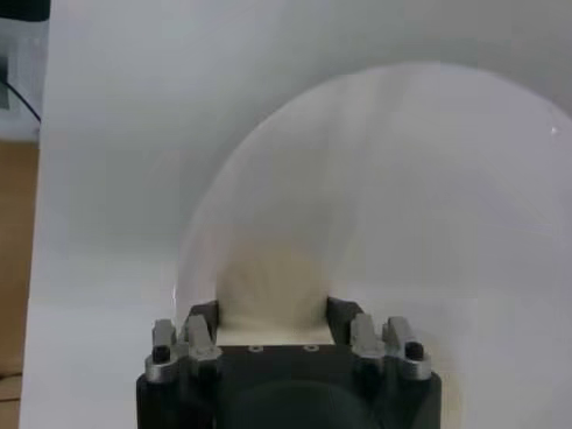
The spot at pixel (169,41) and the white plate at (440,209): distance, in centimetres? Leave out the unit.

21.4

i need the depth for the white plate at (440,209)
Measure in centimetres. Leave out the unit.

26.9

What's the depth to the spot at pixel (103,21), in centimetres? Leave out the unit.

24.3

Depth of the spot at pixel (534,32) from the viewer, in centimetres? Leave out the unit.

27.7

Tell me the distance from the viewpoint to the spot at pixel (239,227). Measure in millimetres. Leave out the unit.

244

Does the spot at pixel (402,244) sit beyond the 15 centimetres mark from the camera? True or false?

true

